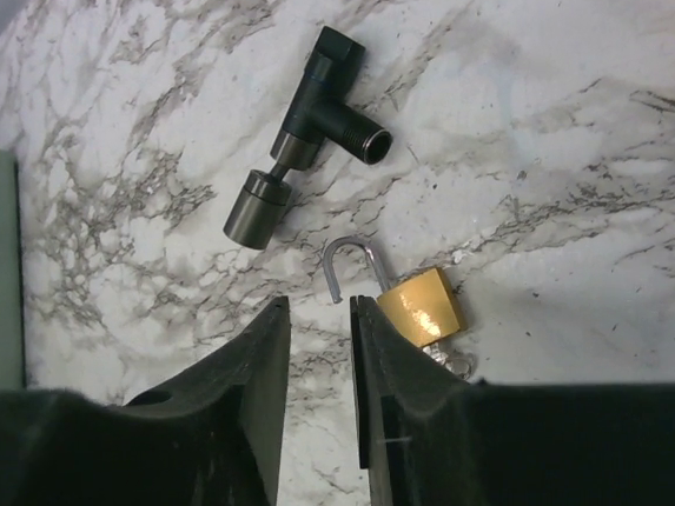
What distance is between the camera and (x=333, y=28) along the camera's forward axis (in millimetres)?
262

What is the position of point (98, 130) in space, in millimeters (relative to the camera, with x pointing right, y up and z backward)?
(-234, 121, -449)

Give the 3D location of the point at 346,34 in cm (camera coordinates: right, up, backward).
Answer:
(0.5, 12.3, -25.6)

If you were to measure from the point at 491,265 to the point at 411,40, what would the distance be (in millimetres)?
120

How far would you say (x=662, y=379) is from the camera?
16.5 cm

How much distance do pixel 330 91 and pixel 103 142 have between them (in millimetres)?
300

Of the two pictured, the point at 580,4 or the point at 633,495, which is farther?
the point at 580,4

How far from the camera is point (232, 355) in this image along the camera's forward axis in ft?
0.31

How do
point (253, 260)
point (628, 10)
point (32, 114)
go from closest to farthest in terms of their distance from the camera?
point (628, 10) < point (253, 260) < point (32, 114)

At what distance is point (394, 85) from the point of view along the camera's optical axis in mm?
237

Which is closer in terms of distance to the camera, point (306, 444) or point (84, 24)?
point (306, 444)

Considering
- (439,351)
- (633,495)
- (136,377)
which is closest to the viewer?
(633,495)

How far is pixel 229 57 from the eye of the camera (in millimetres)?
322

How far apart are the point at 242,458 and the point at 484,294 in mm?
155

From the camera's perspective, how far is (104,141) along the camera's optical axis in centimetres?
44.0

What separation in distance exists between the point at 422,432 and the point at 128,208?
41.6cm

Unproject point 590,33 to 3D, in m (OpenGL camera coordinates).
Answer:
(0.101, 0.087, -0.179)

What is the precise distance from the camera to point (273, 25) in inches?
11.55

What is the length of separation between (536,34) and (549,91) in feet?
0.09

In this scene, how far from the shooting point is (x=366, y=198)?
247 millimetres

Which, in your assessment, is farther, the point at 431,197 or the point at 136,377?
the point at 136,377

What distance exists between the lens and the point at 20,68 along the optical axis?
59.3 centimetres

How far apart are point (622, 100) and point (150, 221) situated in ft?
1.12
